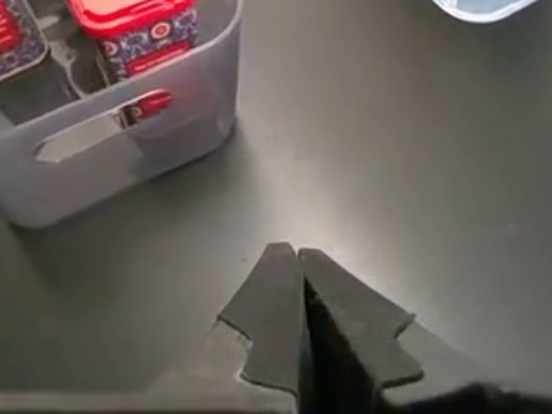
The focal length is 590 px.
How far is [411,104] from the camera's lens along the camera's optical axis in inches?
12.04

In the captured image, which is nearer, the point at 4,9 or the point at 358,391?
the point at 358,391

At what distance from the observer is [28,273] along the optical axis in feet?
0.887

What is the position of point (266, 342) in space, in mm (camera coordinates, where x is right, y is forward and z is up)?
(-1, 70, -16)

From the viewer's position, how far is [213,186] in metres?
0.288

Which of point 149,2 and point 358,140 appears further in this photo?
point 358,140

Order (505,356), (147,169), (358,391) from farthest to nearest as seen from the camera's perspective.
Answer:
(147,169), (505,356), (358,391)

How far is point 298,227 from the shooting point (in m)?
0.278

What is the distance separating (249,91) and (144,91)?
10.4cm

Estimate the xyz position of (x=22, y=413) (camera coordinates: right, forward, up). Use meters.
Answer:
(-0.015, 0.035, -0.012)

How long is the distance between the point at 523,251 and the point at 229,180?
0.138 meters

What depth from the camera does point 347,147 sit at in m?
0.296

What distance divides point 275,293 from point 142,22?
17.1 centimetres

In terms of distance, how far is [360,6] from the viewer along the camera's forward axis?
0.337 m

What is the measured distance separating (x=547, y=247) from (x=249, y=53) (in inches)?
7.00

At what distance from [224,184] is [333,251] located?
62 mm

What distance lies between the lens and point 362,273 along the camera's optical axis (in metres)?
0.267

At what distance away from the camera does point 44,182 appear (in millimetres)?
242

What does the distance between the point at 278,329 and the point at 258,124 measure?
237 mm

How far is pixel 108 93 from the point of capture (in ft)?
0.674

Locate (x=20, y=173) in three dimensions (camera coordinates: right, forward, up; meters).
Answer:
(-0.101, 0.227, 0.013)

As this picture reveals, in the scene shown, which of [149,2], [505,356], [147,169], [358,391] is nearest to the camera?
[358,391]

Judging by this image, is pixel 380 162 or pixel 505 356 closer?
pixel 505 356
